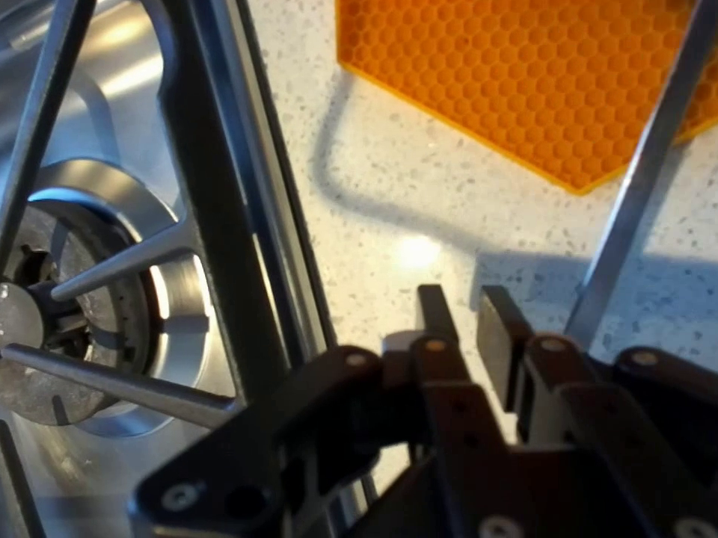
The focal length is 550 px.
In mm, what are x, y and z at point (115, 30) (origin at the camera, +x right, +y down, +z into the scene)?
(-113, -111, 255)

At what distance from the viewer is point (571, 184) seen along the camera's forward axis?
0.598 ft

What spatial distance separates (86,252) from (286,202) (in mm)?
108

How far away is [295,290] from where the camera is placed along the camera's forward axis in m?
0.215

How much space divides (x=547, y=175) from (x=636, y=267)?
0.143 feet

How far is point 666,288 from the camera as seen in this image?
0.182m

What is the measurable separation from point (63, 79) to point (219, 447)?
0.176 meters

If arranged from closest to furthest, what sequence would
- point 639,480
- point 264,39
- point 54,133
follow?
point 639,480
point 264,39
point 54,133

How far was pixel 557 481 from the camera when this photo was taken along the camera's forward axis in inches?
3.54

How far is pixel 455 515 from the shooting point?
0.072m

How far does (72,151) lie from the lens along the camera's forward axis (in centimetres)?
28.9

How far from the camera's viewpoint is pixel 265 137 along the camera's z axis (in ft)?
0.703

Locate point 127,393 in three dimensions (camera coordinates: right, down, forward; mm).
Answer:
(-89, 48, 211)

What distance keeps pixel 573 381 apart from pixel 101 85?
0.257 metres

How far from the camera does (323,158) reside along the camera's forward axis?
0.217 meters

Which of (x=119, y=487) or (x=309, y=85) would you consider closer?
(x=309, y=85)

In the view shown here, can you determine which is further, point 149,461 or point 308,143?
point 149,461
